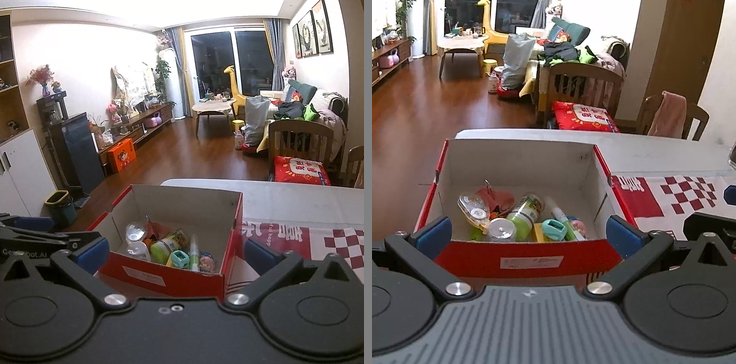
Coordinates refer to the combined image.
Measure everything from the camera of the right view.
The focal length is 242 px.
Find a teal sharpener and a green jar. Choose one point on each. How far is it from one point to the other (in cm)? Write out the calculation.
Teal sharpener: at (554, 229), depth ≈ 34.9 cm
Green jar: at (527, 213), depth ≈ 38.3 cm
Gap in the image plane ≈ 4.3 cm
Depth gap = 38.3 − 34.9 = 3.4 cm
Straight-line distance = √(gap in the image plane² + depth gap²) = √(4.3² + 3.4²) = 5.5 cm
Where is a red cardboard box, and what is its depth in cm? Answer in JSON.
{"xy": [529, 259], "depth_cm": 28.9}
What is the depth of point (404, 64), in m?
3.598
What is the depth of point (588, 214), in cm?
44.8
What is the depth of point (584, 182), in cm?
49.6
